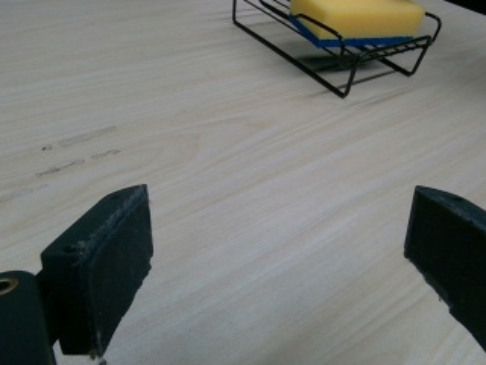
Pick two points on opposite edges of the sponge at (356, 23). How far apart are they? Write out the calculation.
Actual size ≈ 12.3 cm
Edge pixels: (293, 23), (419, 23)
Apparent size = 419 − 293 = 126 px
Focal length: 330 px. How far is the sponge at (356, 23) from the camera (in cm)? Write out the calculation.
Depth = focal length × actual size ÷ apparent size = 330 × 12.3 ÷ 126 = 32.2 cm
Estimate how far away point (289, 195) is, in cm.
21.9
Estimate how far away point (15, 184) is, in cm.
20.3
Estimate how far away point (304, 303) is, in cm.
16.8
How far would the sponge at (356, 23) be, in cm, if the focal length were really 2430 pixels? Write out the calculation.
Depth = focal length × actual size ÷ apparent size = 2430 × 12.3 ÷ 126 = 237.2 cm
